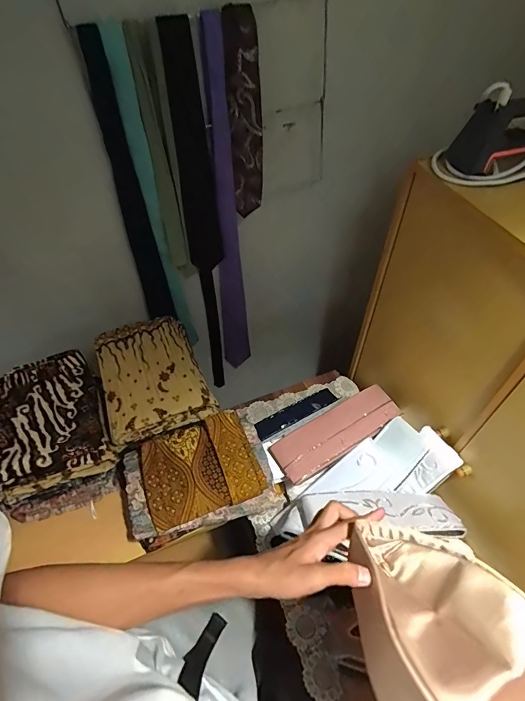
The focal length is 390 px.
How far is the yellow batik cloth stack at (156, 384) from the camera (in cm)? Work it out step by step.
Edge pixels: (128, 325), (169, 430)
Real size ≈ 22.9 cm
Apparent size = √((169 − 128)² + (430 − 325)²) = 113 px
Depth = focal length × real size / apparent size = 390 × 22.9 / 113 = 79.0 cm
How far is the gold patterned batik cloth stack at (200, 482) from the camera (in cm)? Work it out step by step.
Edge pixels: (125, 501), (265, 456)
Real size ≈ 27.0 cm
Apparent size = √((265 − 125)² + (501 − 456)²) = 147 px
Depth = focal length × real size / apparent size = 390 × 27.0 / 147 = 71.6 cm
